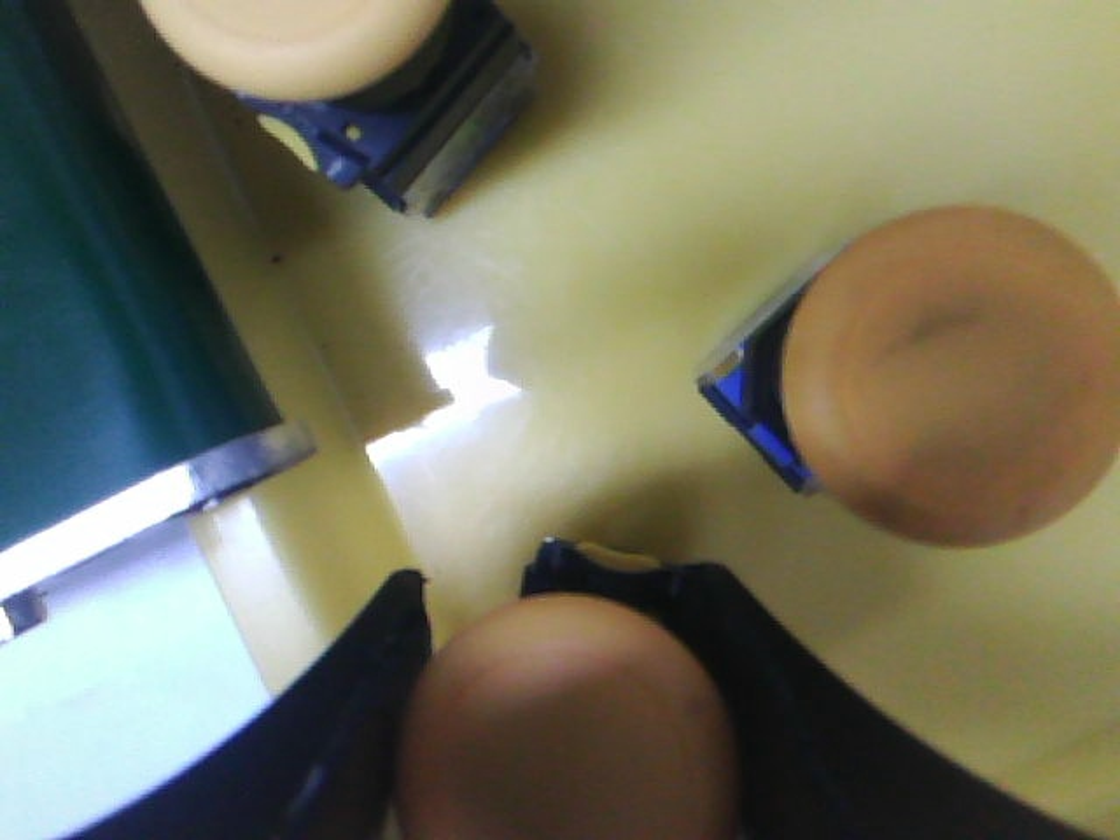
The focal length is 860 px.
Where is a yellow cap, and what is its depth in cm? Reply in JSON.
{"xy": [951, 368], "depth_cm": 9.4}
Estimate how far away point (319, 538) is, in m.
0.15
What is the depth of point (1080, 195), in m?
0.17
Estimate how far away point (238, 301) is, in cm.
13.6
